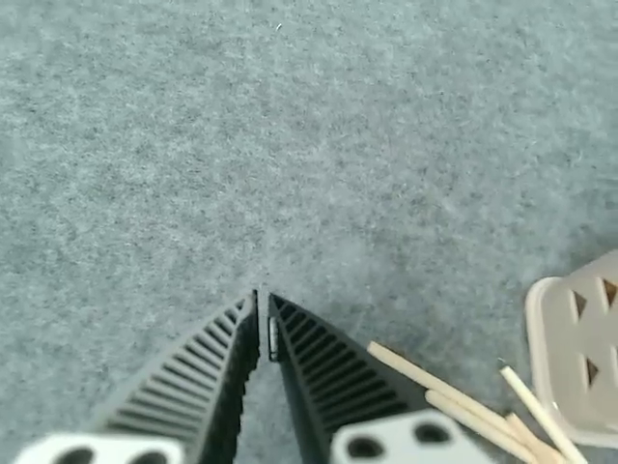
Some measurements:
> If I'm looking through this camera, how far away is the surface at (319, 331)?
About 11.4 centimeters.
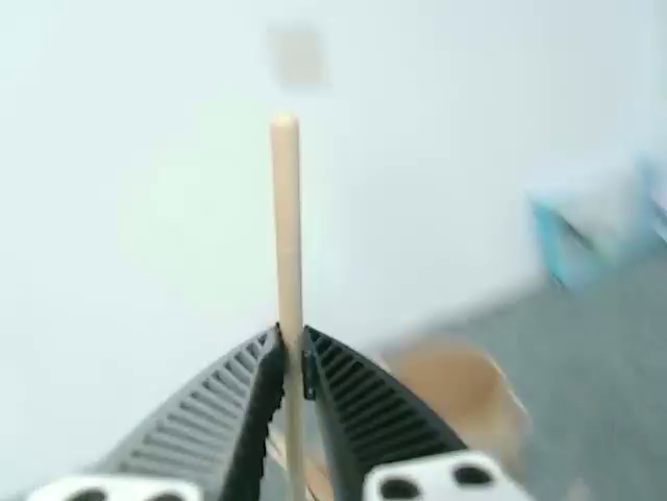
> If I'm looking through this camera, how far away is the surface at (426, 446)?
About 8.3 centimeters.
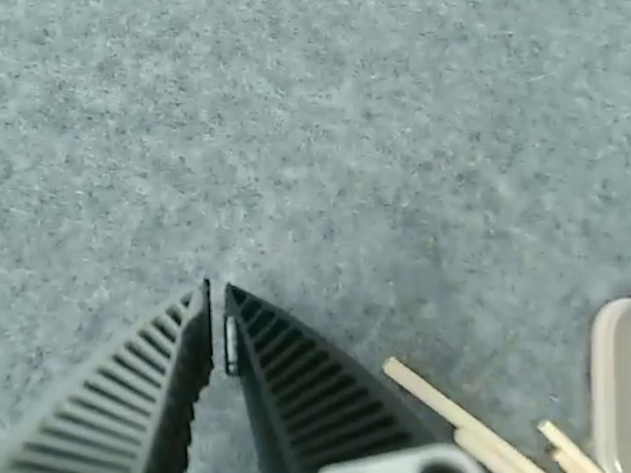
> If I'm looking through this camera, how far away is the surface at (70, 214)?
About 16.4 centimeters.
